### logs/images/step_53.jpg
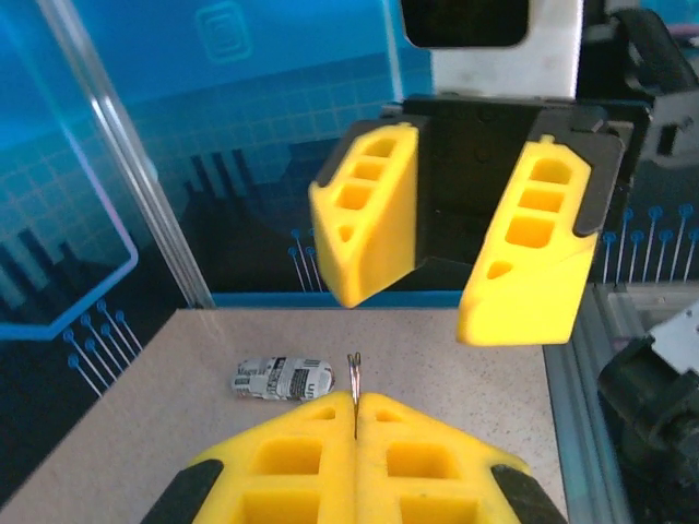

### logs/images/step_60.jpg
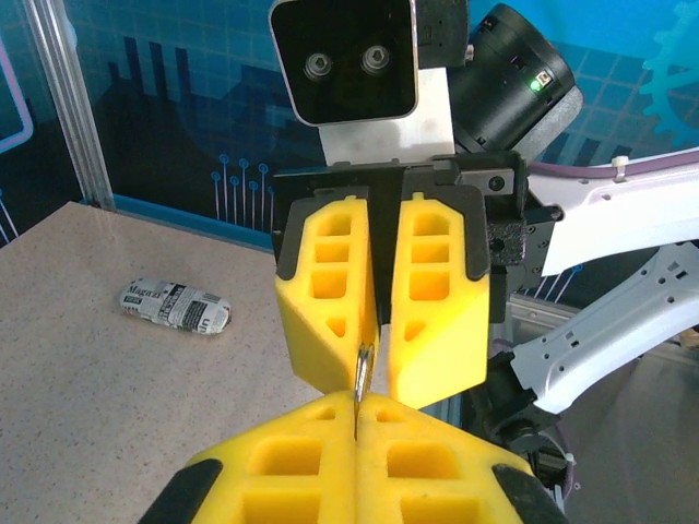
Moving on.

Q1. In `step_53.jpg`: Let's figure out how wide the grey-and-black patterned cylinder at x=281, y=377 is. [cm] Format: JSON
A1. {"value_cm": 6}

